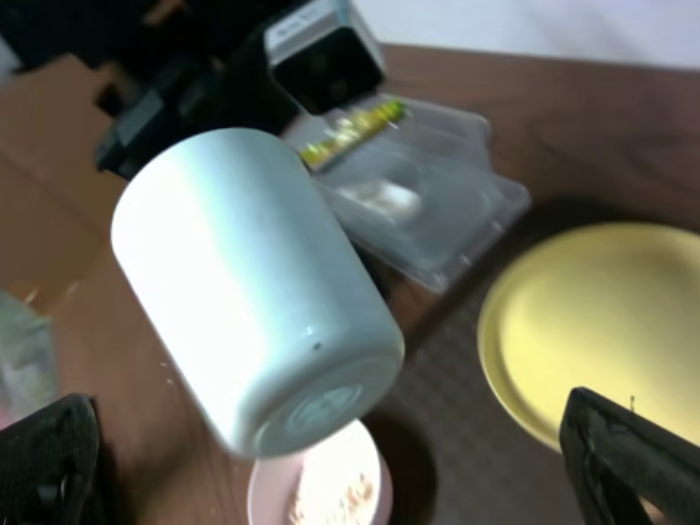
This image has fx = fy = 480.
**Question:** Quick check: fingertips to the yellow plate seen at (x=633, y=314), along the approach axis, how far? Answer in a sentence.
**Answer:** Moving straight along its axis, the tool tip reaches the level of the yellow plate seen at (x=633, y=314) after 22.7cm.

**Question:** How far to the side of the end effector does the yellow plate seen at (x=633, y=314) lie? Answer in a sentence.
**Answer:** The lateral offset of the yellow plate seen at (x=633, y=314) from the gripper fingertips is 22.9cm right.

